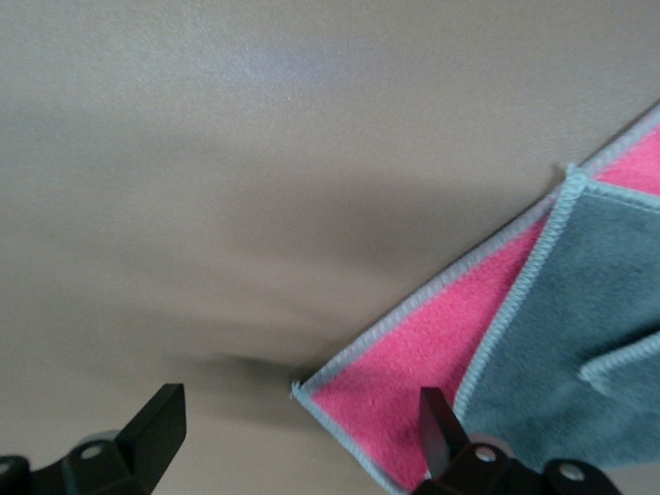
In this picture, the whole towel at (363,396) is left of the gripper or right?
Should be right.
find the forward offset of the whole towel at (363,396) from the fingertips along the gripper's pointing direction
Approximately 0.6 inches.
